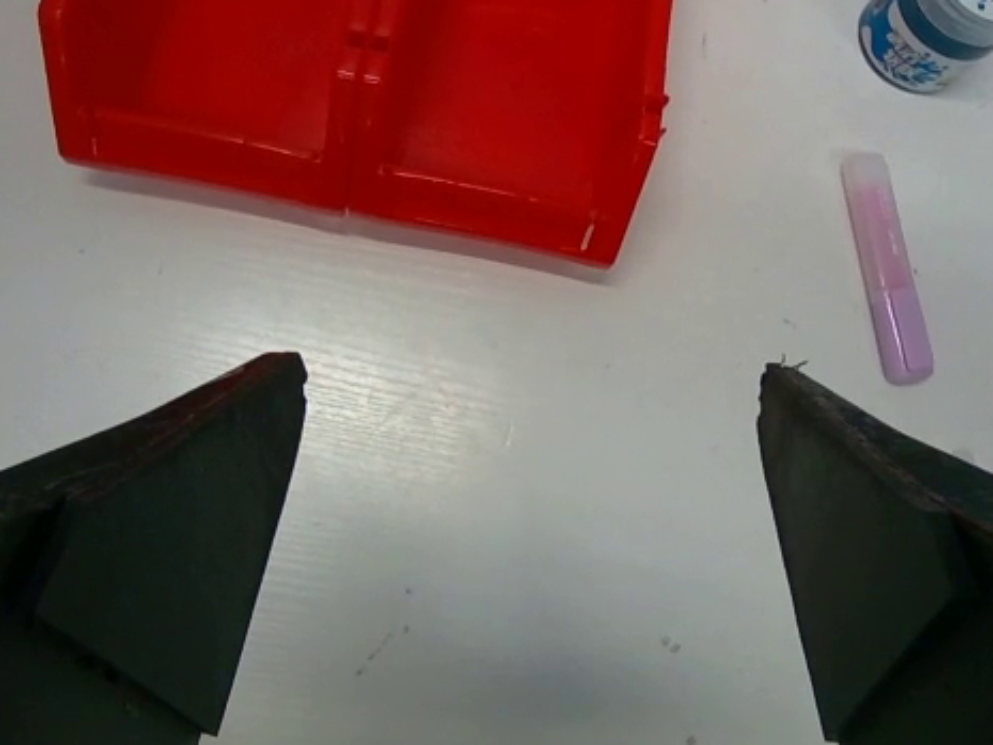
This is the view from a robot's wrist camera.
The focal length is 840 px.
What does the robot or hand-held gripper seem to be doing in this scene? Possibly picking up or sorting tabletop items; its open jaws hold nothing yet.
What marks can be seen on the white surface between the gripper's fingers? The white surface has a few small dark specks and scuffs.
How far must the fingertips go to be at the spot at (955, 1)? Approximately 34.3 cm.
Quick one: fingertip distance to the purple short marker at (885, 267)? Approximately 31.4 cm.
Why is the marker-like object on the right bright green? It isn't green; it's pink and purple.
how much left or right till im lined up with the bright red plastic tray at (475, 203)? 3.1 cm left.
